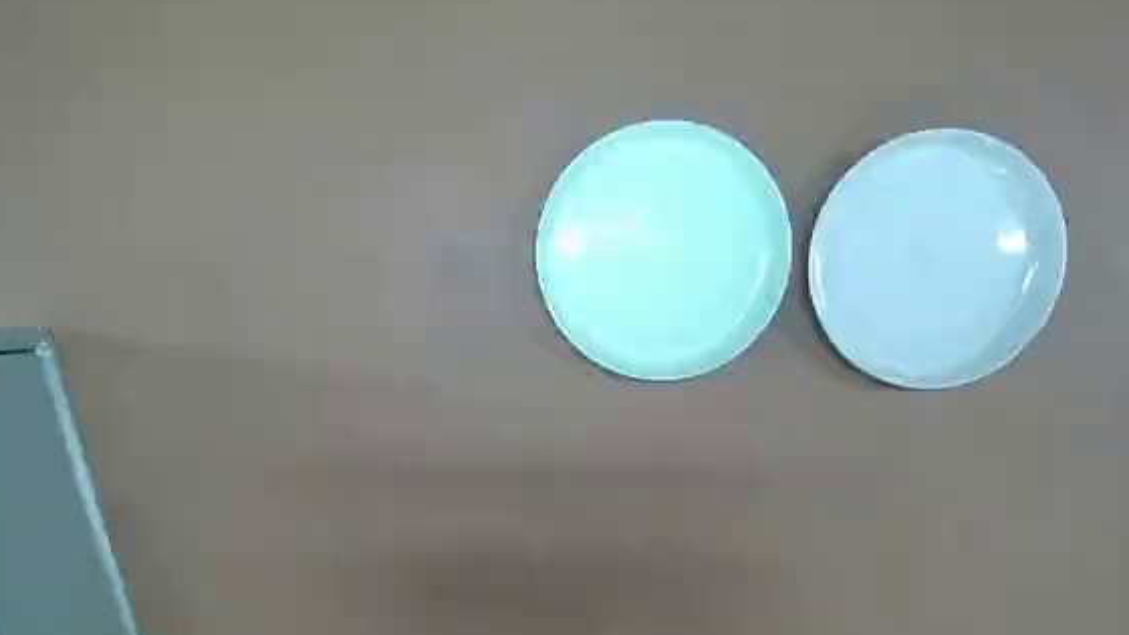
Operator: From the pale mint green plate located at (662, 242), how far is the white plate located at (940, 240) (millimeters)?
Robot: 205 mm
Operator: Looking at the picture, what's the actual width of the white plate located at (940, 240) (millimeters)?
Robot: 186 mm
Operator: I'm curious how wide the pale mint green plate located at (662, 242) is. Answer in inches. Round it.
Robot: 7 in
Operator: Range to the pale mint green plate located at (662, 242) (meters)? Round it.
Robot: 0.57 m
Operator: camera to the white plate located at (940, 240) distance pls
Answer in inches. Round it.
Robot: 22 in
